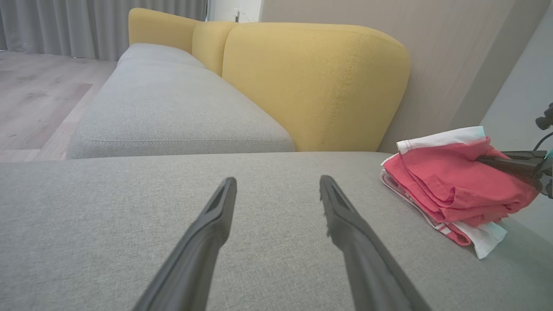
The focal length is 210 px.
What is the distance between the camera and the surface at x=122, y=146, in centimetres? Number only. 42.7
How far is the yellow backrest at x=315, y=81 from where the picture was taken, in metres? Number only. 0.633
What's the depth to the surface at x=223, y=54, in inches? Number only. 57.1
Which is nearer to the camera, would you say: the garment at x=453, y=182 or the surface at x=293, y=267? surface at x=293, y=267
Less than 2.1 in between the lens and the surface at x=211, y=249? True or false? False.
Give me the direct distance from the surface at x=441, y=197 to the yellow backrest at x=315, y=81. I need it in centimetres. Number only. 46.5
